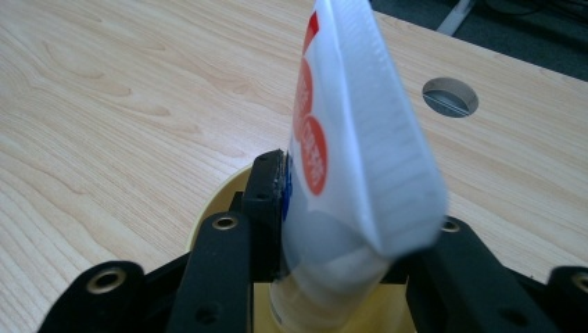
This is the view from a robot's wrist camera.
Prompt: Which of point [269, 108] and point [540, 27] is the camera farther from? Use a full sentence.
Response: Of point [269, 108] and point [540, 27], the more distant from the viewpoint is point [540, 27].

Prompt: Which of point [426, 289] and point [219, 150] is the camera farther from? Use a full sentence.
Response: Of point [426, 289] and point [219, 150], the more distant from the viewpoint is point [219, 150].

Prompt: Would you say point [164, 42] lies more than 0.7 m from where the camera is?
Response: No.

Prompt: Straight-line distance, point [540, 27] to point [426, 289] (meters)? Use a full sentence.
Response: distance from point [540, 27] to point [426, 289] is roughly 1.804 m

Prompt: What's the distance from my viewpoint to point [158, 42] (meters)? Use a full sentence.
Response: Relative to the camera, point [158, 42] sits at a depth of 0.320 m.

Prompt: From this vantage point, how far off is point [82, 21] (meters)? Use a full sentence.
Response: From where the picture was taken, point [82, 21] is about 0.341 m away.

